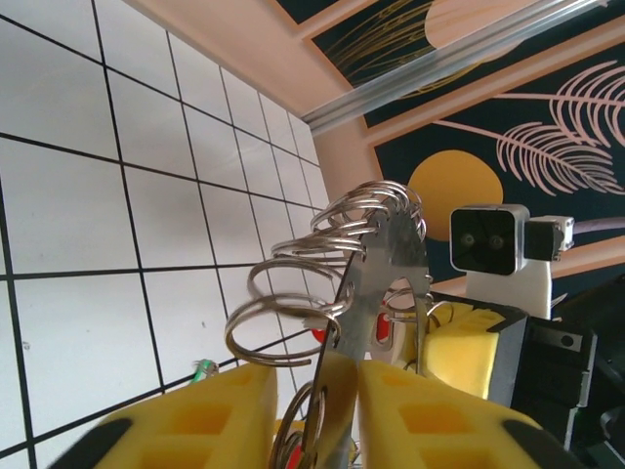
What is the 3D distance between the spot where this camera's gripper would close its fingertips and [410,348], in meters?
0.101

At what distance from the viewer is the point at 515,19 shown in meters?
0.693

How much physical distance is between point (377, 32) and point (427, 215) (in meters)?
0.348

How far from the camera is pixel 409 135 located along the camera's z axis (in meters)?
0.794

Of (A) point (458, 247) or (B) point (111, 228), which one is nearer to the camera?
(A) point (458, 247)

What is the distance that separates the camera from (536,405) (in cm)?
20.8

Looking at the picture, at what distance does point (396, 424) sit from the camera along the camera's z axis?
2.48 inches

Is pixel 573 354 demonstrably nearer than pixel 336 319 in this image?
No

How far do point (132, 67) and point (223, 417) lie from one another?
1.394 ft

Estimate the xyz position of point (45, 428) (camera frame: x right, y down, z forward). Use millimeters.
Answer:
(-163, 118, 235)

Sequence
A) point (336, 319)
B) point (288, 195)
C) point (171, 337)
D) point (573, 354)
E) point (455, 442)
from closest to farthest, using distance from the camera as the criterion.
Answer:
1. point (455, 442)
2. point (336, 319)
3. point (573, 354)
4. point (171, 337)
5. point (288, 195)

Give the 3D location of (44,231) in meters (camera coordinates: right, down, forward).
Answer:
(-0.187, -0.004, 0.269)

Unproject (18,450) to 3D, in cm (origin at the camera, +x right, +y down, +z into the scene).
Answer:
(-16.8, 12.3, 22.0)

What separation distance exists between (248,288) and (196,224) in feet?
0.299

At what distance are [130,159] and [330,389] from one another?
338mm

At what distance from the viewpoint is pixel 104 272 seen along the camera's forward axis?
0.989 ft

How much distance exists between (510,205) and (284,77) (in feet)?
1.819

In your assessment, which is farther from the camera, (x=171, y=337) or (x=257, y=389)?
(x=171, y=337)

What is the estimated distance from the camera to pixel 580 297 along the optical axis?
0.919ft

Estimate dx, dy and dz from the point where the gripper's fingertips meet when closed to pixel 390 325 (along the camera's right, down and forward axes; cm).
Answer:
(3.8, 1.0, 10.0)

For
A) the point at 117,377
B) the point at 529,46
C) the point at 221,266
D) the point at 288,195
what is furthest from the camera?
the point at 529,46

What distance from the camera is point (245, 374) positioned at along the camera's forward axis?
0.266 ft

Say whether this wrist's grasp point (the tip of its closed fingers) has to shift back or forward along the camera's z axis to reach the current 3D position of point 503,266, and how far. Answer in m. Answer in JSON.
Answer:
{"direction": "forward", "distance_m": 0.143}

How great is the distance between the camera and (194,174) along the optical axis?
43.6cm

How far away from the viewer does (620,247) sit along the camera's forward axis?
0.631 metres

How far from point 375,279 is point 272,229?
45.0 centimetres

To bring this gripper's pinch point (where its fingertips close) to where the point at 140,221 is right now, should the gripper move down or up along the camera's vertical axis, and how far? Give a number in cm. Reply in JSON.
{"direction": "up", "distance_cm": 4.8}
